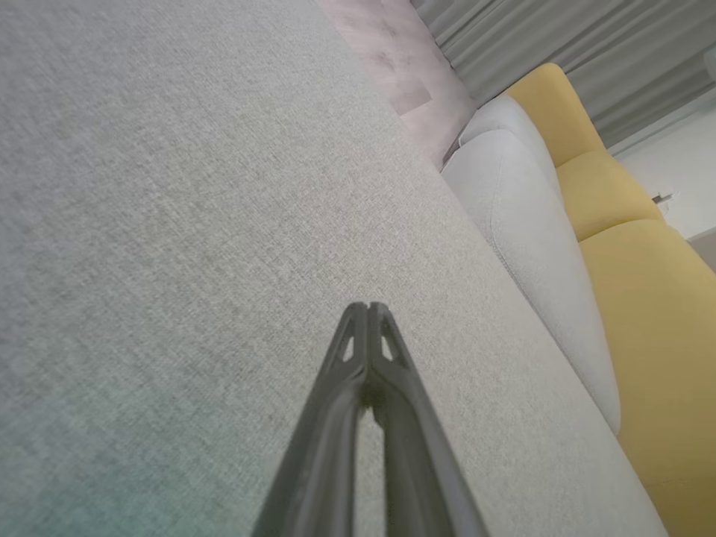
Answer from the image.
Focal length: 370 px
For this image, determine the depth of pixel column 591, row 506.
10.7 in

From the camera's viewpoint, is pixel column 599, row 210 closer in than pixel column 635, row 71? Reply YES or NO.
YES

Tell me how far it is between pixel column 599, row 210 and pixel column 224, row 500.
76.7 in

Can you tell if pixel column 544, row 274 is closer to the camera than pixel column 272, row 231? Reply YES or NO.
NO

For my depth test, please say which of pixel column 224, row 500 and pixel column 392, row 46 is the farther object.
pixel column 392, row 46

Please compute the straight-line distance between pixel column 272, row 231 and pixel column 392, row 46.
85.6 in

